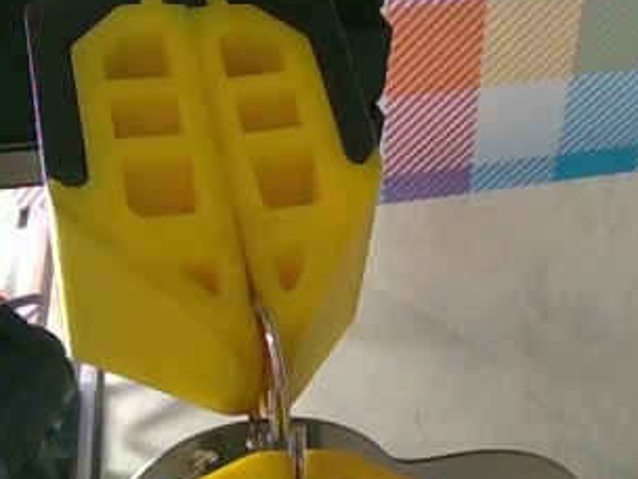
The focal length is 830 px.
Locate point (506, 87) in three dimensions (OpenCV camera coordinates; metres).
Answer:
(0.172, -0.140, 0.756)

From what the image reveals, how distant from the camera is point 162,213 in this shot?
0.12m

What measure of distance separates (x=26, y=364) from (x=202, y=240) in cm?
36.0

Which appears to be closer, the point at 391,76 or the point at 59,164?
the point at 59,164

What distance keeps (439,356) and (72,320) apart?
51.0 cm

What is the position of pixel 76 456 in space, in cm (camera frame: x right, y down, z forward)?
(-15.7, 14.0, 53.6)

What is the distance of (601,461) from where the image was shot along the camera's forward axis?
0.54 metres

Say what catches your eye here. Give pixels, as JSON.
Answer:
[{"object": "keyring", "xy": [280, 358]}]

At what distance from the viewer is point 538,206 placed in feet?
2.41

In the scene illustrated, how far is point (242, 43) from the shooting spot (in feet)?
0.43

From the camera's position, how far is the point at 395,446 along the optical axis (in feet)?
1.80

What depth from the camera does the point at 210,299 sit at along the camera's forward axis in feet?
0.36

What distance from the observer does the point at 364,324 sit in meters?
0.63

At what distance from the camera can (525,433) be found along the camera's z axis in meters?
0.56

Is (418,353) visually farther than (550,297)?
No

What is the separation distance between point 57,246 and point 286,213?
3.2cm

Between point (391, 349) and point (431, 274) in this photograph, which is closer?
point (391, 349)

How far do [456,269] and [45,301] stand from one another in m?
0.33
